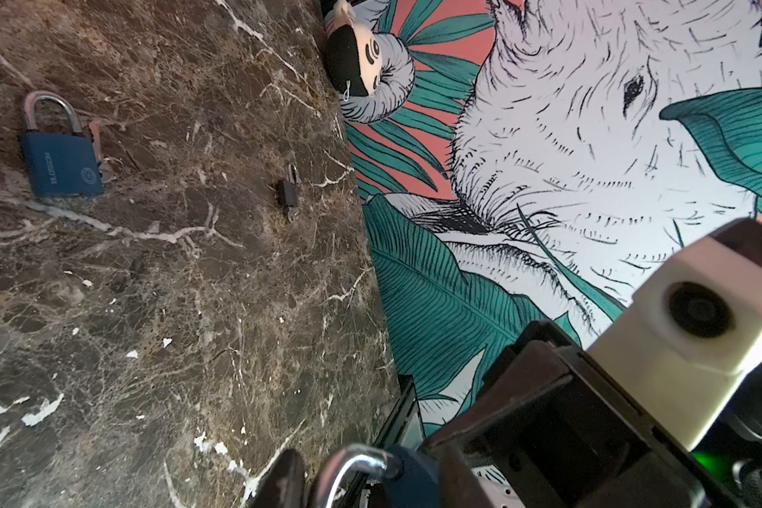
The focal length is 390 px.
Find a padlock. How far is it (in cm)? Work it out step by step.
Location: (63, 171)
Edges: (43, 90), (70, 196)
Apparent size = √((70 - 43)² + (196 - 90)²) = 109 px
True size ≈ 6.5 cm
Distance from the camera = focal length · true size / apparent size = 390 · 6.5 / 109 = 23.3 cm
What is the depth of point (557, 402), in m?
0.176
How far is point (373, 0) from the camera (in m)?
0.756
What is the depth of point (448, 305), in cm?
76.8
